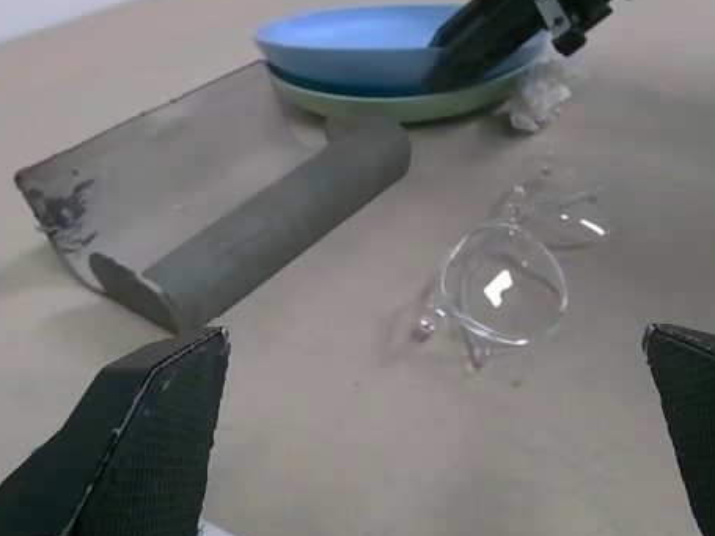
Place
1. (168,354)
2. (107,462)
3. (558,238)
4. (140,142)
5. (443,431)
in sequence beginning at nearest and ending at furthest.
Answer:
(107,462) < (168,354) < (443,431) < (558,238) < (140,142)

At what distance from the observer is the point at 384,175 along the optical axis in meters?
0.31

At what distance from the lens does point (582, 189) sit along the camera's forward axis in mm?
288

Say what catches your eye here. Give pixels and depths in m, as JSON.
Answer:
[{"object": "mint green plate", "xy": [399, 102], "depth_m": 0.358}]

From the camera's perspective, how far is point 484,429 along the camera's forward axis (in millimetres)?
186

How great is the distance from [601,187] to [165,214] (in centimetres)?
21.4

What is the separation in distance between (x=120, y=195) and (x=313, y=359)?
142 mm

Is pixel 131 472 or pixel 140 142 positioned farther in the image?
pixel 140 142

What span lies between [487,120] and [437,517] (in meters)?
0.26

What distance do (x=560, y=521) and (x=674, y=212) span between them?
0.531 feet

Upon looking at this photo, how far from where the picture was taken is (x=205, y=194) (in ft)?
1.10

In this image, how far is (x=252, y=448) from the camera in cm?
19.3

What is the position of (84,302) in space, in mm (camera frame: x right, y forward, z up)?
(-117, 270, -15)

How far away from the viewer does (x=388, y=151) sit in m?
0.31

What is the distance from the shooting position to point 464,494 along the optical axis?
6.65 inches

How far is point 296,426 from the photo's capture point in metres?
0.20

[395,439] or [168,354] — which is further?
[395,439]

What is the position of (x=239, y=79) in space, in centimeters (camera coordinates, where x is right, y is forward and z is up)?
(-6.3, 34.3, 10.2)
